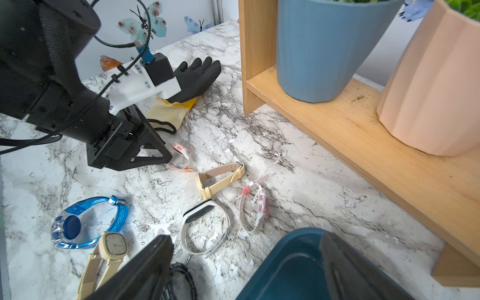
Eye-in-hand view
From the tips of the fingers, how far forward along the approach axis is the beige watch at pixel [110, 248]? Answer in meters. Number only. 0.067
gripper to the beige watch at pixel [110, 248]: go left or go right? left
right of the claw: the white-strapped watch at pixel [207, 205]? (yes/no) no
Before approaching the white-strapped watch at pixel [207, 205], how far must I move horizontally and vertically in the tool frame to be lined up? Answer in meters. left by 0.049 and down by 0.087
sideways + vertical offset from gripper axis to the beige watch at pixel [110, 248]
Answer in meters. left by 0.158 and down by 0.103
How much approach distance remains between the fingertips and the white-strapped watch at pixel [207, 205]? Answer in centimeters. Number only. 11.7
